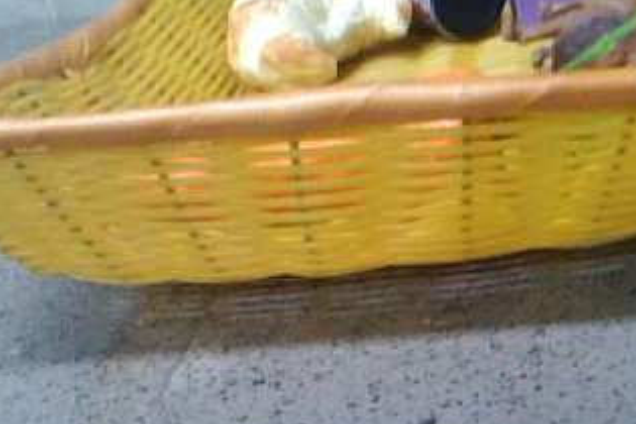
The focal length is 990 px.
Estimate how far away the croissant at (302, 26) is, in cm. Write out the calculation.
Actual span ≈ 9.1 cm
Endpoints: (229, 30), (409, 22)
Apparent span = √((409 − 229)² + (30 − 22)²) = 180 px
Distance from the camera = focal length × actual span ÷ apparent span = 990 × 9.1 ÷ 180 = 50.0 cm
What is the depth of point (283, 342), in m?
0.304
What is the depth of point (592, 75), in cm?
23.0
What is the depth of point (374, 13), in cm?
50.5
